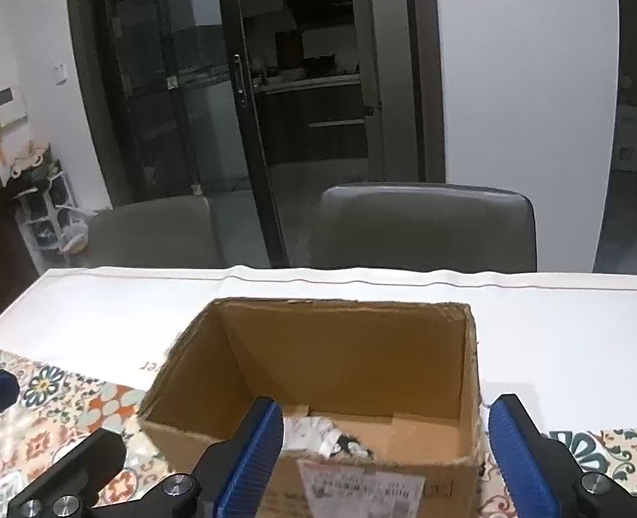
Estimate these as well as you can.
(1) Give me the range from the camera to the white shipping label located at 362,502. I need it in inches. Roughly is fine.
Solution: 9 inches
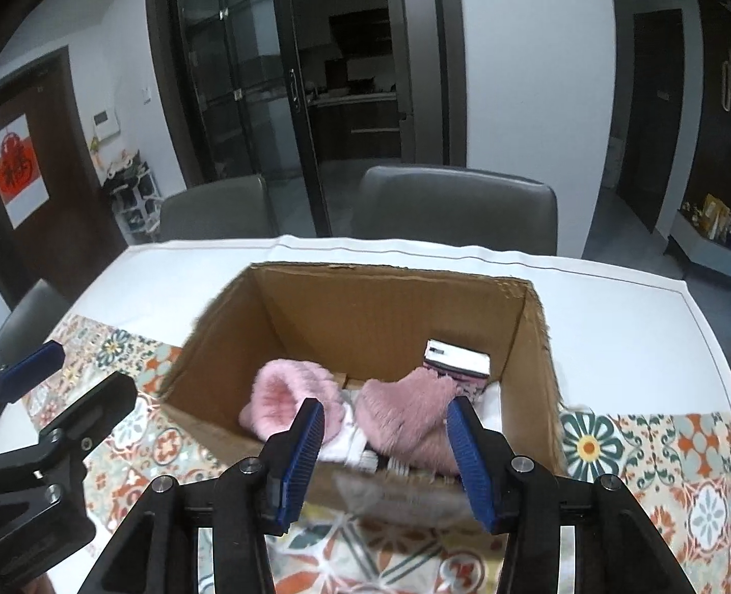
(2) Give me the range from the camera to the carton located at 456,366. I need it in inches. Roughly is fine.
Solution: 9 inches
